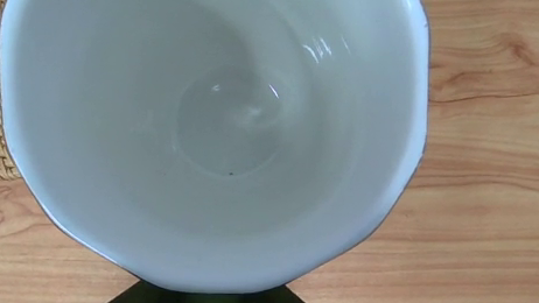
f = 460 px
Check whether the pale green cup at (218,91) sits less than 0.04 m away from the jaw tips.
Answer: Nope
